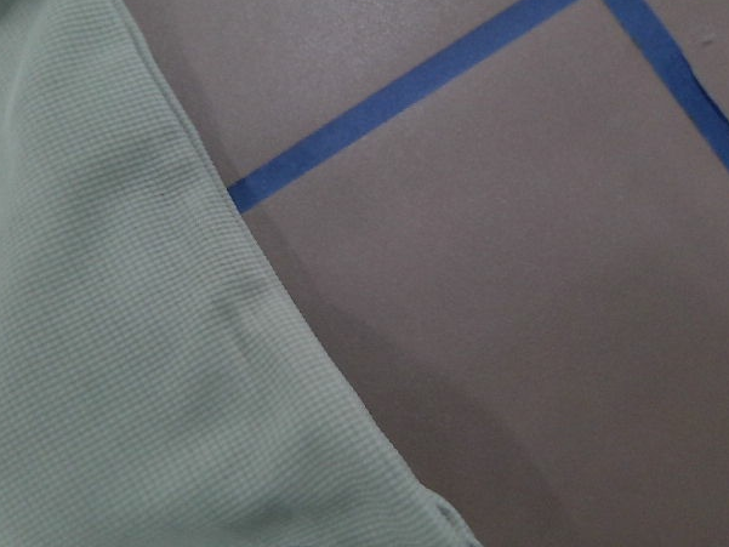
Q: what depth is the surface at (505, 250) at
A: 17.3 cm
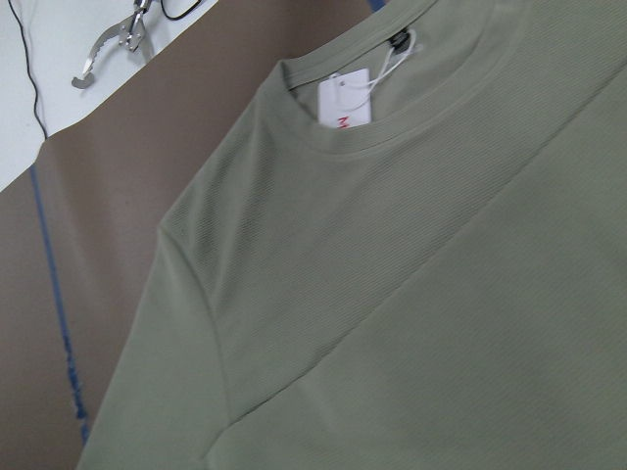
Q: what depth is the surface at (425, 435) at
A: 26.6 cm
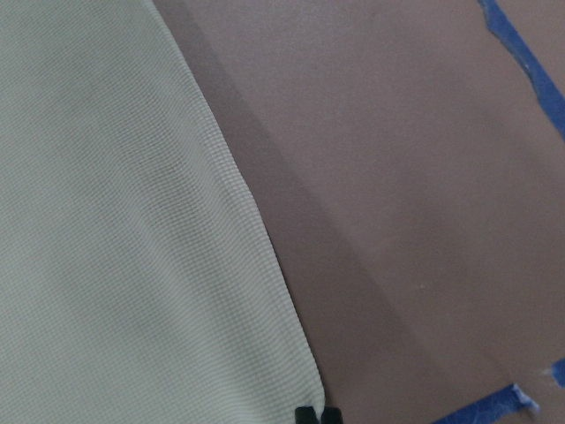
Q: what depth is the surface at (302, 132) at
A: 19.3 cm
